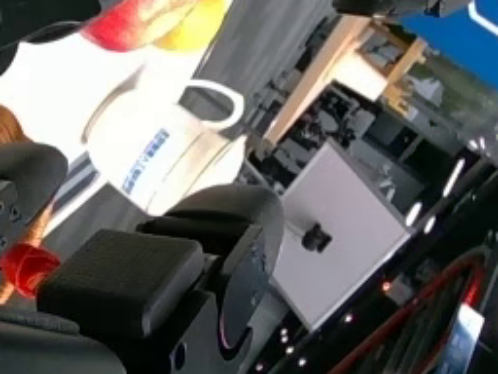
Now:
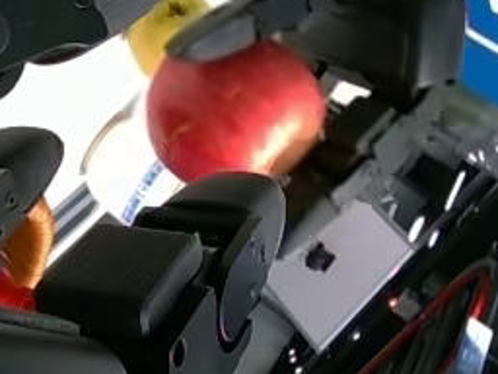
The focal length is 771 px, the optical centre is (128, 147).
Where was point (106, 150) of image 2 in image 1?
[107, 121]
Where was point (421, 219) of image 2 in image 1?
[418, 204]
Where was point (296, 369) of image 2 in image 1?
[287, 348]
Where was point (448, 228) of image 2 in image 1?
[445, 215]
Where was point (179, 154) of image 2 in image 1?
moved
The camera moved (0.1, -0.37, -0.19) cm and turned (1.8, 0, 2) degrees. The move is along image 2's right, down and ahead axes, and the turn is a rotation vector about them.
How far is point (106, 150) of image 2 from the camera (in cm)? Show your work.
Same point in image 1: (107, 121)
Lens distortion: small
With the camera's turn undone = (107, 121) rotated by (-1.8, 0, -2) degrees = (107, 146)
Shift in y = 146 − 150 = -4 px, too small to triangulate
Depth by eye ≈ 60.2 cm
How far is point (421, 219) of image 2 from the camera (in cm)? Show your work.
Same point in image 1: (418, 204)
Lens distortion: small
With the camera's turn undone = (418, 204) rotated by (-1.8, 0, -2) degrees = (421, 218)
Shift in y = 218 − 219 = -1 px, too small to triangulate
Depth by eye ≈ 551.1 cm
